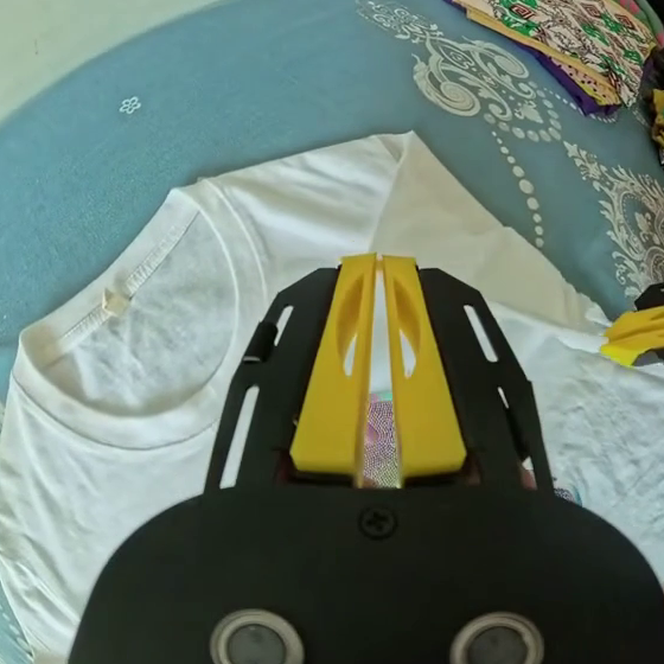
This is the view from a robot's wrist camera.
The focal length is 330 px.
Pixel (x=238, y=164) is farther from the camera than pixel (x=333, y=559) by 28.6cm.
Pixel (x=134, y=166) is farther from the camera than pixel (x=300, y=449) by 24.7cm.
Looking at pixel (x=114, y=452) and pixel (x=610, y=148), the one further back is pixel (x=610, y=148).
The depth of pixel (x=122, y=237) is 30.5cm.
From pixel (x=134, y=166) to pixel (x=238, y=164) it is 12.5cm.
